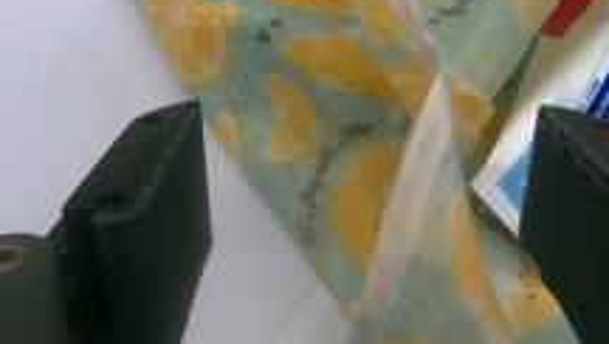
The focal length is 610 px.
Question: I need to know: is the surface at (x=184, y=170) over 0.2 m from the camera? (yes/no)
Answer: no

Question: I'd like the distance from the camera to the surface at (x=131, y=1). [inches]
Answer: 10.0 in

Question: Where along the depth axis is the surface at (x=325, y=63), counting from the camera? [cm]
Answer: 20.0 cm

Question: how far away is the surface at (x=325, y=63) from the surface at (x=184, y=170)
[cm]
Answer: 11.0 cm

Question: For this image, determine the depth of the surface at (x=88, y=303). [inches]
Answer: 3.2 in

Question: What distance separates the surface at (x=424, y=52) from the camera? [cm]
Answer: 15.3 cm

